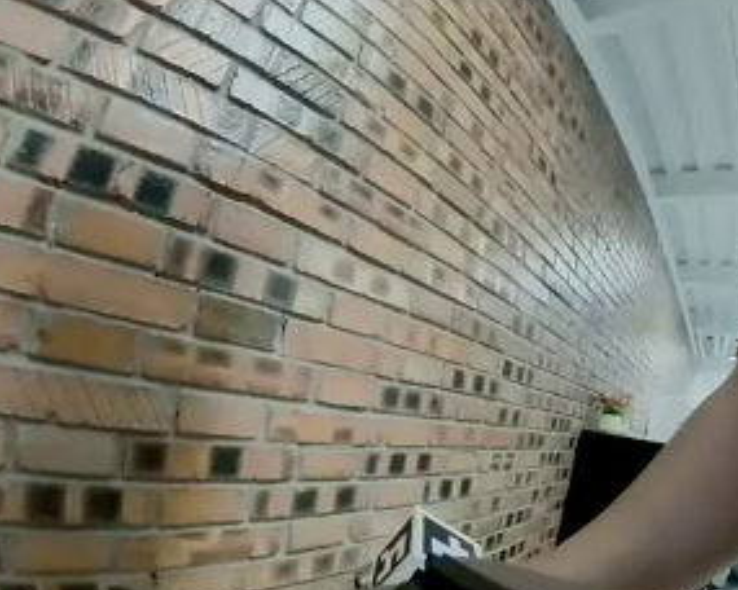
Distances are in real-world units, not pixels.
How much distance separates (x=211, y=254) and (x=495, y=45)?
3.010 feet

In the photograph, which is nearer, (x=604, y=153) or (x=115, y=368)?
(x=115, y=368)

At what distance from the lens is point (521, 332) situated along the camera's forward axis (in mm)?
1004

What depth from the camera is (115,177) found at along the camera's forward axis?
41.6 cm

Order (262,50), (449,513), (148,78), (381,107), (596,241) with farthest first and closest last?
1. (596,241)
2. (449,513)
3. (381,107)
4. (262,50)
5. (148,78)

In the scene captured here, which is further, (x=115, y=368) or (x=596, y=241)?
(x=596, y=241)

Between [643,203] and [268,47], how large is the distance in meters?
2.376

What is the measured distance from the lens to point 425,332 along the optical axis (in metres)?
0.744

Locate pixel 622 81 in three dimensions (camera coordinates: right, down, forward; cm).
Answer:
(141.4, -132.0, 193.2)

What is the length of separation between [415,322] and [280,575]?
19.52 inches

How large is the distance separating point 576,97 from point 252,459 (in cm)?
158.6

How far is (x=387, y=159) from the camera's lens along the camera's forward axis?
68.7 cm

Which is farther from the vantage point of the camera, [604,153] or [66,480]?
[604,153]

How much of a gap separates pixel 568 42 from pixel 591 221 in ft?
2.326

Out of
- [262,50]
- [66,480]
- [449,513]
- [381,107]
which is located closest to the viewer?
[66,480]

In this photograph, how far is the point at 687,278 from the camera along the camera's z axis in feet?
10.272

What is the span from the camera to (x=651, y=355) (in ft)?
7.616

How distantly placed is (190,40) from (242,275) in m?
0.318

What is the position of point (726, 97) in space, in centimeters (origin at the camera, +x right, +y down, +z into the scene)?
(199.9, -128.2, 167.9)

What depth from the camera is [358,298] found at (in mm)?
639

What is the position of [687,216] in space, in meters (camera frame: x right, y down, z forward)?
(2.679, -0.800, 2.749)

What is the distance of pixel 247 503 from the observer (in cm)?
49.1

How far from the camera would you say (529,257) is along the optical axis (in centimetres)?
103.2
